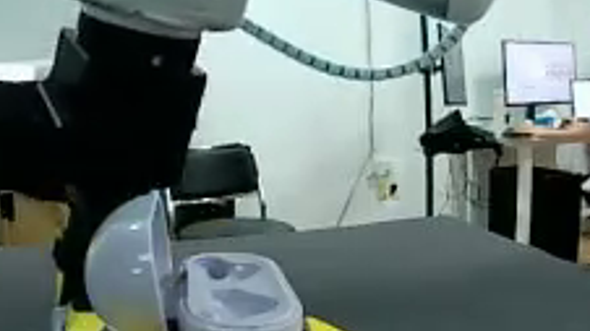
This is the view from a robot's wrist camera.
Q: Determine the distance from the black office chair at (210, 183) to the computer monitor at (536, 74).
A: 190.5 centimetres
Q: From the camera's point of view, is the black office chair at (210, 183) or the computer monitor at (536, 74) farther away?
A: The computer monitor
